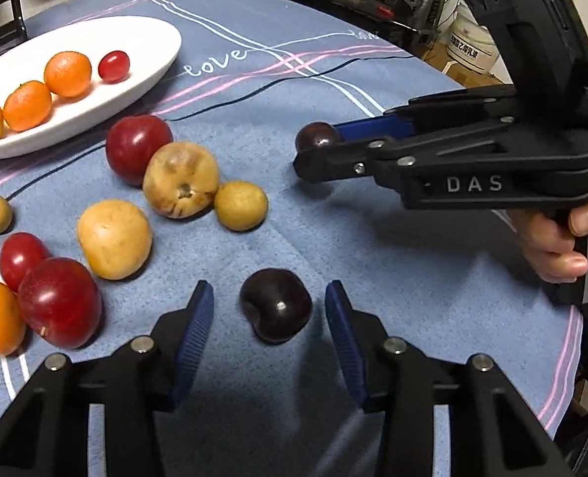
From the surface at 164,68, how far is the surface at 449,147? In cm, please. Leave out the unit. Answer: 20.0
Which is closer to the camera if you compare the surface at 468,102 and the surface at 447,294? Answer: surface at 468,102
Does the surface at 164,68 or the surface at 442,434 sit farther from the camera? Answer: surface at 164,68
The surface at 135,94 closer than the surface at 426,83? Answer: Yes.
